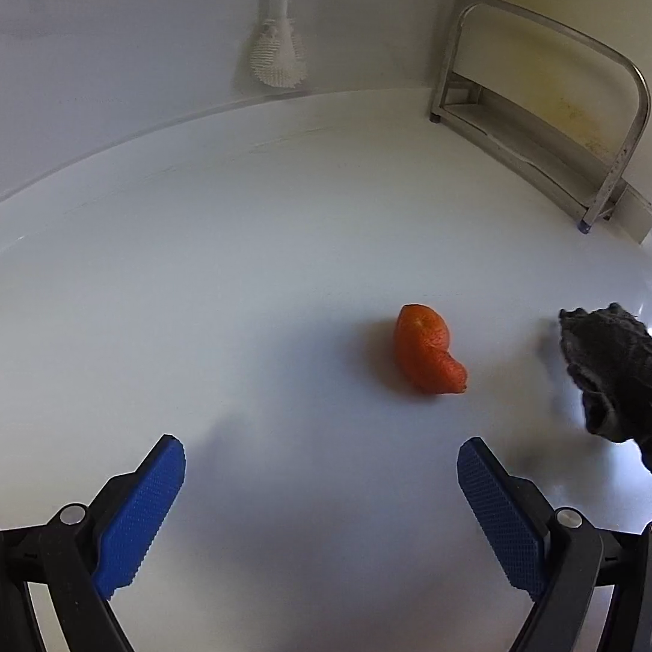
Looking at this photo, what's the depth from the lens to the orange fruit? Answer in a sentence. I'd say 16.4 cm.
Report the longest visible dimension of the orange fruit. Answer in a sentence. That's around 4.6 cm.
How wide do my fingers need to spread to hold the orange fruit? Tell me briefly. Something like 2.7 cm.
